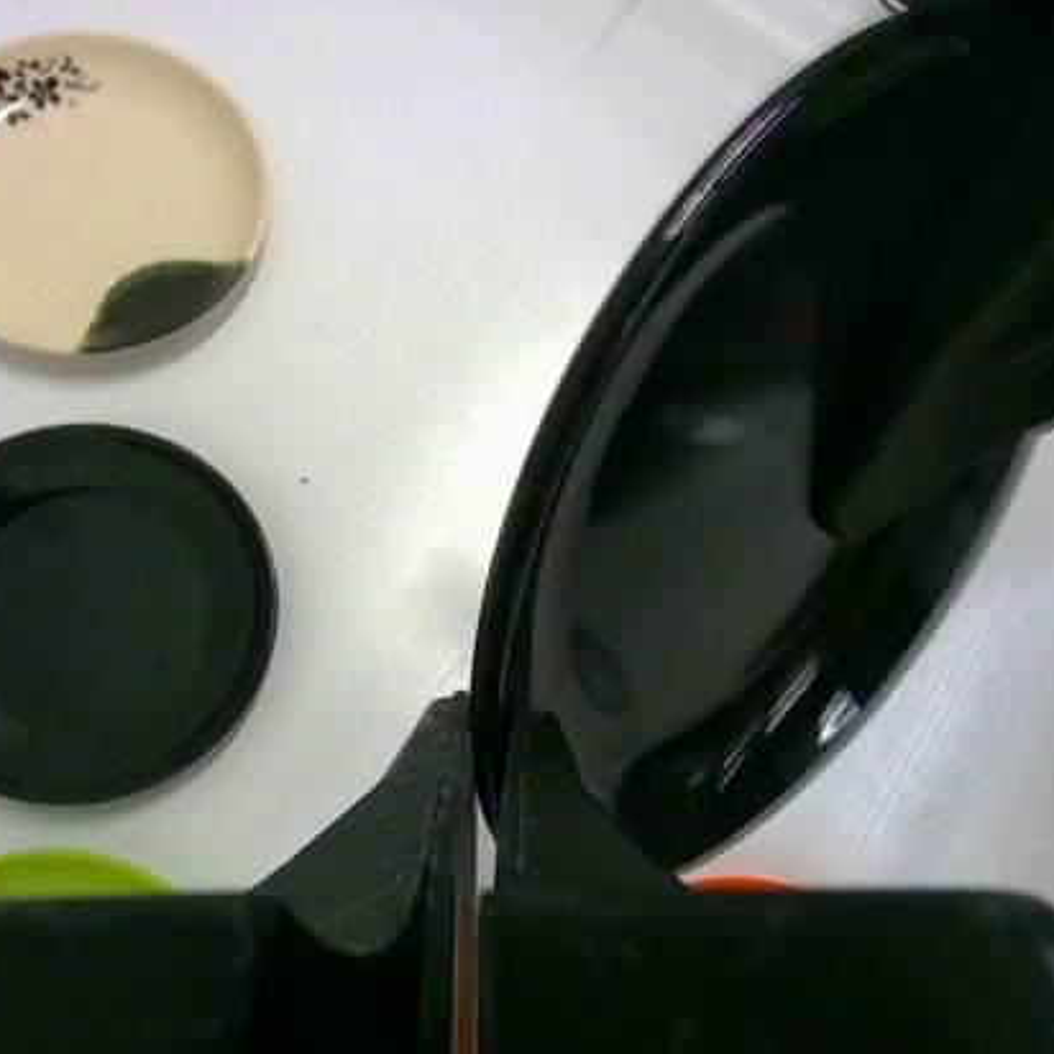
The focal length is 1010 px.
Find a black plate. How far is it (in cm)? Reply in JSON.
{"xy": [75, 594], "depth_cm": 39.7}
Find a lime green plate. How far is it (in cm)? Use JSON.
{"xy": [55, 871], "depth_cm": 37.3}
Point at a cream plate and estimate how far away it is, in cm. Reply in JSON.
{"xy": [75, 180], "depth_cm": 43.2}
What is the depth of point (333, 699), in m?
0.410
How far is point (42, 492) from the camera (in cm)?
39.9
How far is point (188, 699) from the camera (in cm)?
39.2
